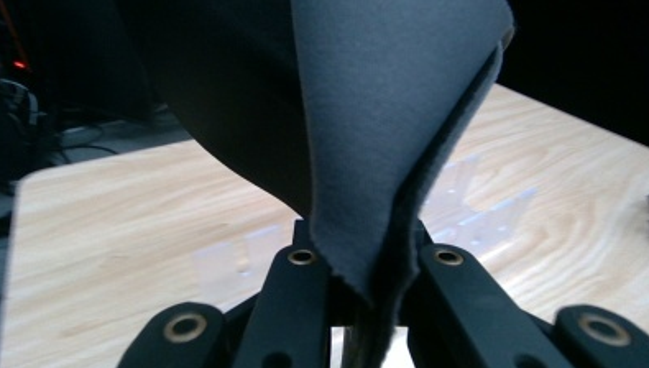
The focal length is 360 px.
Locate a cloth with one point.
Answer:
[380, 114]

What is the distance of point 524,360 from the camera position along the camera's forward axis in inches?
2.08

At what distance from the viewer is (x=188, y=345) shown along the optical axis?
0.179 feet

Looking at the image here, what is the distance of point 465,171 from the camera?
0.471m

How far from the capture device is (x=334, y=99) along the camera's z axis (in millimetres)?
64

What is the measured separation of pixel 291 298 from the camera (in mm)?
65

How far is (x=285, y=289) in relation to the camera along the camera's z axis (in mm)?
67

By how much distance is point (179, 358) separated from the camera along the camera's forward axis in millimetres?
52

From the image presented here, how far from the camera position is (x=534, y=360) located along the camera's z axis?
5.2 cm
